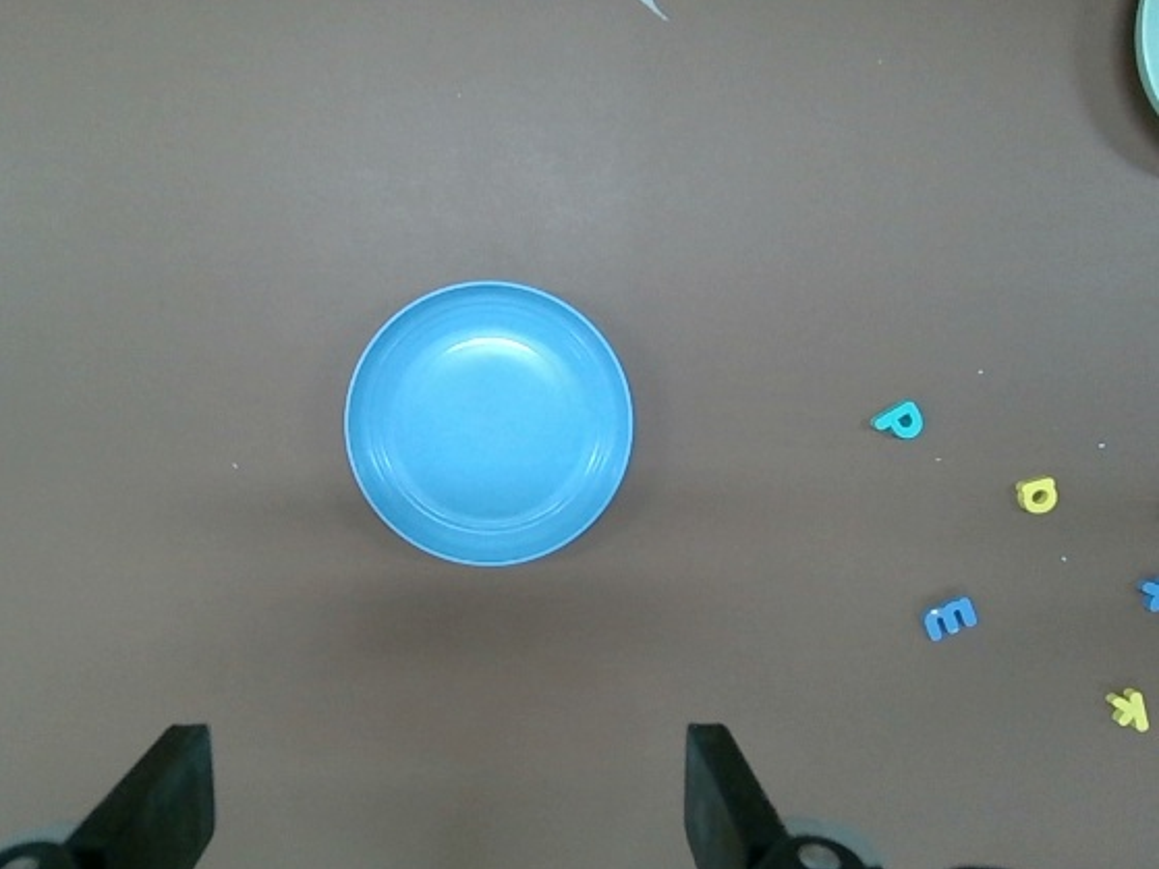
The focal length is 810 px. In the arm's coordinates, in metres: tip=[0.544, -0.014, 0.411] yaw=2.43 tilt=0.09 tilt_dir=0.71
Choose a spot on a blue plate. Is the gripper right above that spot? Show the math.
Blue plate: at (488, 424)
Spot straight below the gripper: (495, 424)
Offset right in the image ≈ -0.005 m
Offset up in the image ≈ 0.000 m
Image right, in the arm's axes = (cos(yaw), sin(yaw)) = (cos(2.43), sin(2.43)) = (-0.757, 0.653)
Image up, in the arm's axes = (-sin(yaw), cos(yaw)) = (-0.653, -0.757)
Move = offset right × image right + offset up × image up = -0.005 × (-0.757, 0.653) + 0.000 × (-0.653, -0.757) = (0.004, -0.003) m
Target = tip + move = (0.544, -0.014) + (0.004, -0.003) = (0.548, -0.017) m
Distance to move = √(0.004² + (-0.003)²) = 0.005 m
Lined up (within 0.02 m)? 0.005 < 0.02, so yes
